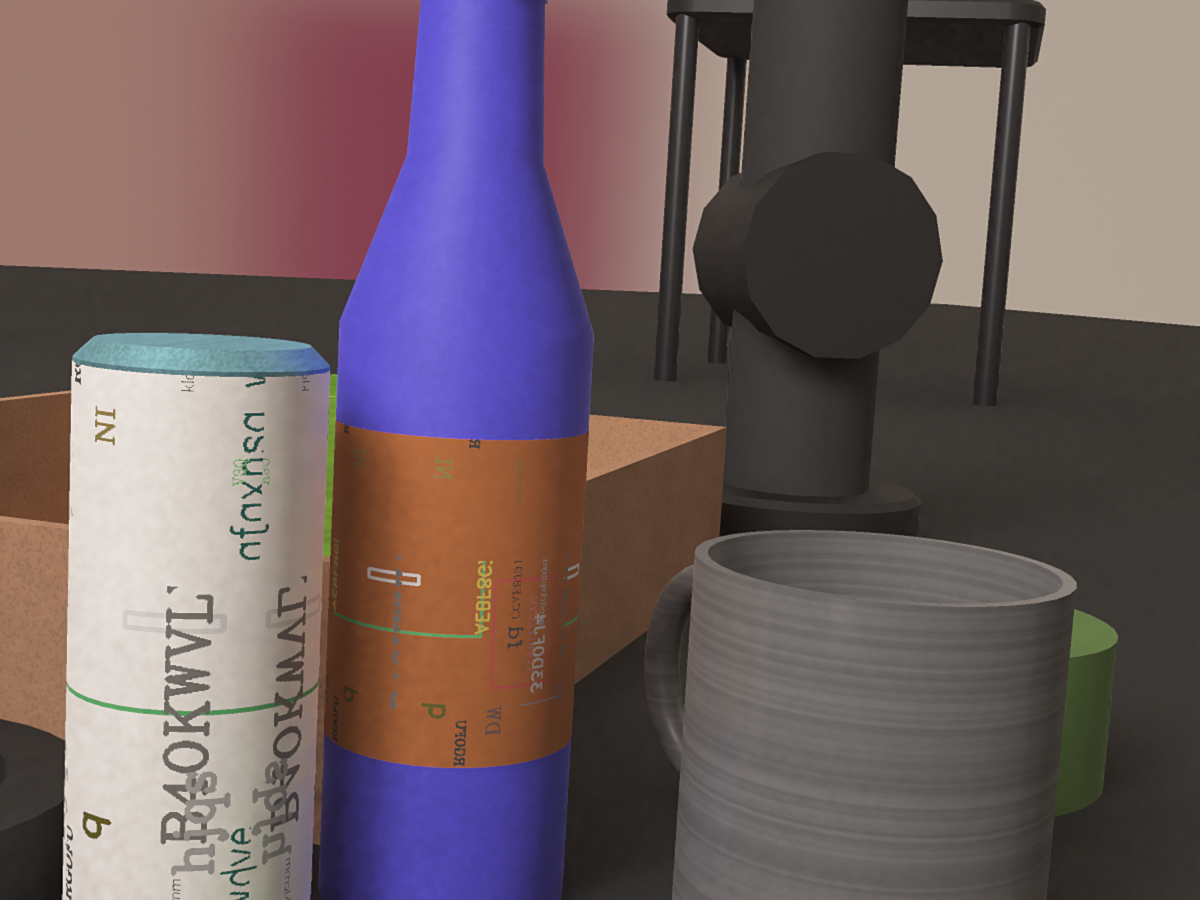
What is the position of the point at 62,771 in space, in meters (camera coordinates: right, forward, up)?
(-0.131, 0.399, -0.079)

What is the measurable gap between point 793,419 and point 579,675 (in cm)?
29.1

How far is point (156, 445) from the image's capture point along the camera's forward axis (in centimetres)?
32.3

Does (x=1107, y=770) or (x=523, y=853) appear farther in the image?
(x=1107, y=770)

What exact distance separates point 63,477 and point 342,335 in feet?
1.47

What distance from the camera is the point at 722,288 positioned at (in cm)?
87.2

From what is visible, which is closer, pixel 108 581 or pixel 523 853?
pixel 108 581

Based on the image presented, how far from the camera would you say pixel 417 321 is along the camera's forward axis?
1.177 feet

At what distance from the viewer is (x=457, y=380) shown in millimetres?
358

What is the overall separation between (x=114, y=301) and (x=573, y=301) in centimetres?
286.4

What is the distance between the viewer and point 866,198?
822 millimetres

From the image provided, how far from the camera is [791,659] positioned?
349 millimetres

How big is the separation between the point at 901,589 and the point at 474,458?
0.13 meters

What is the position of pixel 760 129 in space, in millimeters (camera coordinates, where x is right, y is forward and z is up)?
(84, 851, 167)

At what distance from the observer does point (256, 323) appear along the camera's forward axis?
8.702 feet

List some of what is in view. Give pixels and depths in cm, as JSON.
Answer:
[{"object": "mug", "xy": [861, 717], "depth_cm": 34.4}]

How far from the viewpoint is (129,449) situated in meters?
0.32

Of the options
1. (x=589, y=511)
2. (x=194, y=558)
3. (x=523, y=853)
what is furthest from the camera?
(x=589, y=511)
